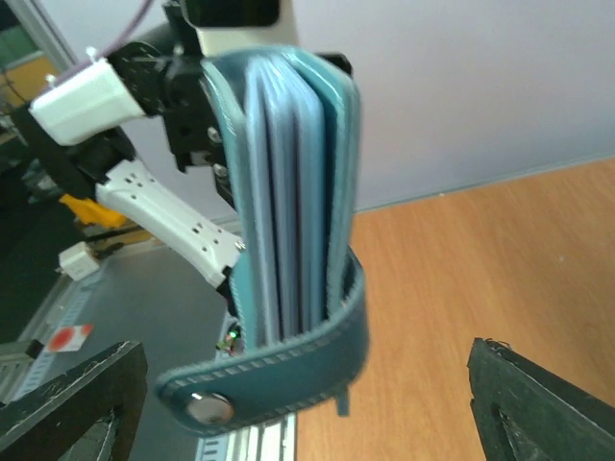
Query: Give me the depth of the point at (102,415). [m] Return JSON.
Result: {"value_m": 0.079}
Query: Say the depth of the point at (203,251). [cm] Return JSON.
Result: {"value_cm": 48.1}
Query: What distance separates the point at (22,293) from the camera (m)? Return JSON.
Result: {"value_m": 2.459}
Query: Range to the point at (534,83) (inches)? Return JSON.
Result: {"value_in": 25.6}
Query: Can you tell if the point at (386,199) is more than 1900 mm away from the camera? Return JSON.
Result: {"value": false}
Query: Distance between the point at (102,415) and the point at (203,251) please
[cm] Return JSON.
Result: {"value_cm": 41.1}
